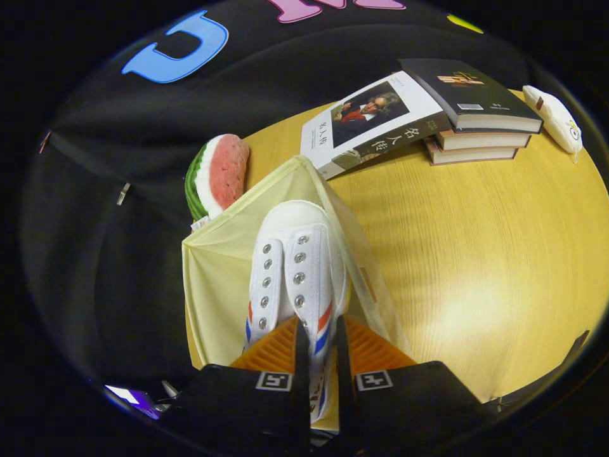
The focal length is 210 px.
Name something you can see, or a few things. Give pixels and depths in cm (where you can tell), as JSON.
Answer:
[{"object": "pale yellow storage box", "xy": [217, 273]}, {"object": "wooden table", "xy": [471, 254], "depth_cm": 21.8}, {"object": "portrait cover", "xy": [373, 124], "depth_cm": 26.1}, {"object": "watermelon-slice plush", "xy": [217, 174], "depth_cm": 40.9}, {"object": "small white plush", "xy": [554, 117]}, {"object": "white canvas shoe", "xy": [297, 270], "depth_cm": 13.8}]

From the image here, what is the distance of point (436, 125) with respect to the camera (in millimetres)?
200

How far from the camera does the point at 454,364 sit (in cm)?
17.0

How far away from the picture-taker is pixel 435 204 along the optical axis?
0.881ft

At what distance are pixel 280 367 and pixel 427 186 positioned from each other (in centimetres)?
33.0

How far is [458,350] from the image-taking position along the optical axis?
0.178 m

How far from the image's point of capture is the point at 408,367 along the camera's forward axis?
0.059 metres

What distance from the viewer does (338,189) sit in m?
0.367

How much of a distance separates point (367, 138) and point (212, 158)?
13.09 inches

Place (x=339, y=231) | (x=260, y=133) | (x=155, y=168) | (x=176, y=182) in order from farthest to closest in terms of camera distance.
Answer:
(x=176, y=182) > (x=155, y=168) > (x=260, y=133) > (x=339, y=231)

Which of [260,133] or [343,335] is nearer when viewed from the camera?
[343,335]

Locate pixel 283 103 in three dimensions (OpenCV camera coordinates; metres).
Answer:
(-0.078, -0.465, 0.558)

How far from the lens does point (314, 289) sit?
129mm

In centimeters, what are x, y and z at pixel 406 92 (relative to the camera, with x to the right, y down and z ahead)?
(14.7, -24.2, 22.3)

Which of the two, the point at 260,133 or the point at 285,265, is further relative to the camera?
the point at 260,133

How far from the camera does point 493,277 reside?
0.617ft

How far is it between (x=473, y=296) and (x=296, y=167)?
28.7 centimetres

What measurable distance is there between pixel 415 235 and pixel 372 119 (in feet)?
0.704
